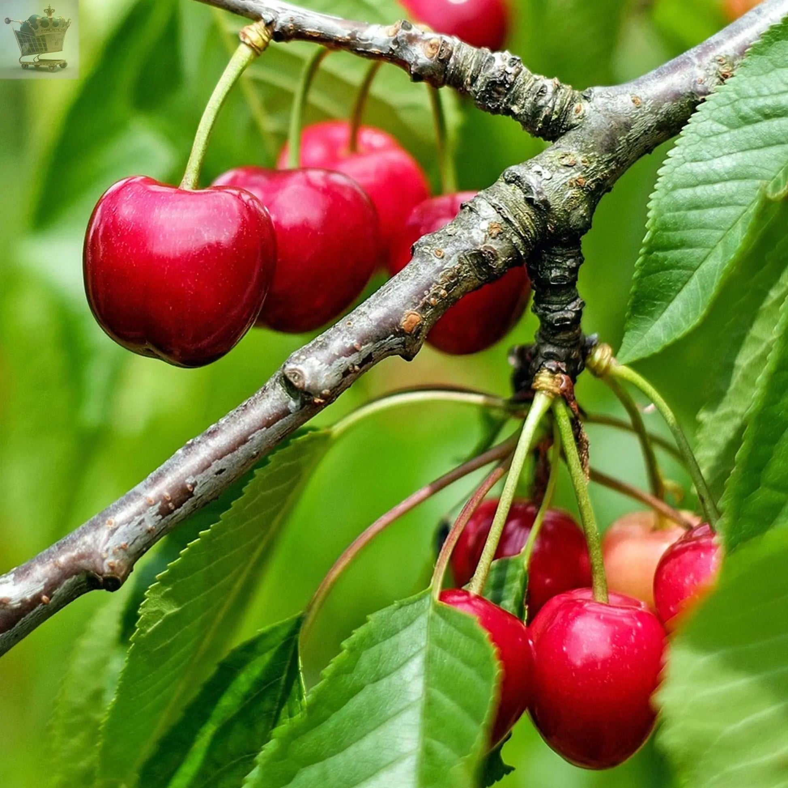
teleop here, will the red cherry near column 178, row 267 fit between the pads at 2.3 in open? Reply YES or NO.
YES
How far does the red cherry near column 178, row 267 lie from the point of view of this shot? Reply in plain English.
The red cherry near column 178, row 267 is at a depth of 20 cm.
